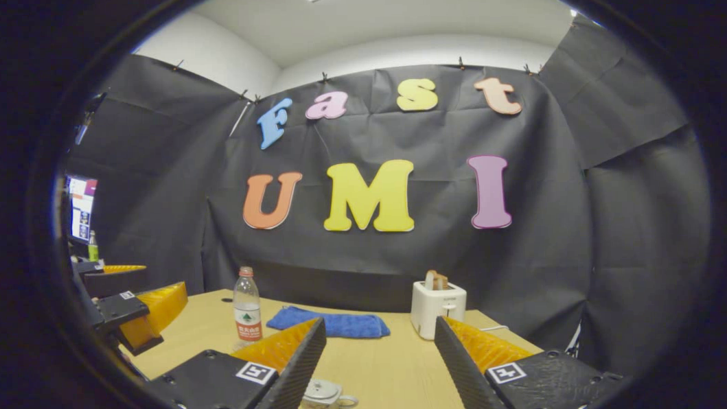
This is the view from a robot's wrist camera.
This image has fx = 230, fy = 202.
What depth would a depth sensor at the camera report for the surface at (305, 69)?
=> The surface at (305, 69) sits about 190.6 centimetres away.
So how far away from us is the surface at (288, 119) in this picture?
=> 115.5 centimetres.
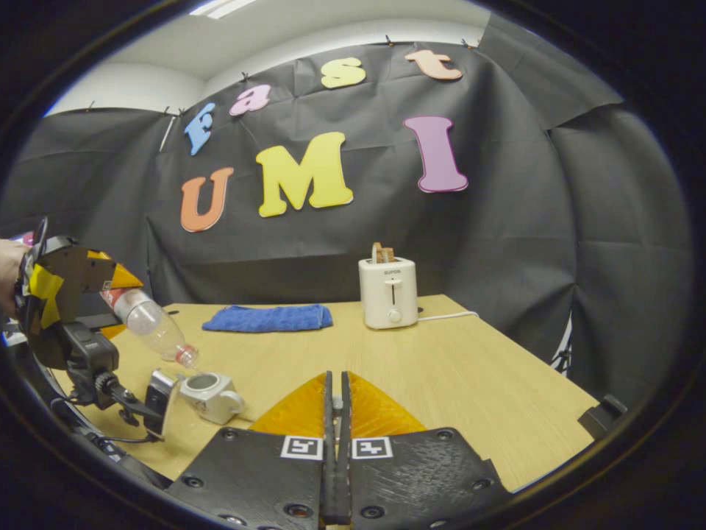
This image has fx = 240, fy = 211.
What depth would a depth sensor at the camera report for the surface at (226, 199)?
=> The surface at (226, 199) sits about 83.4 centimetres away.
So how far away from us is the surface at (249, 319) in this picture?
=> 56.2 centimetres.
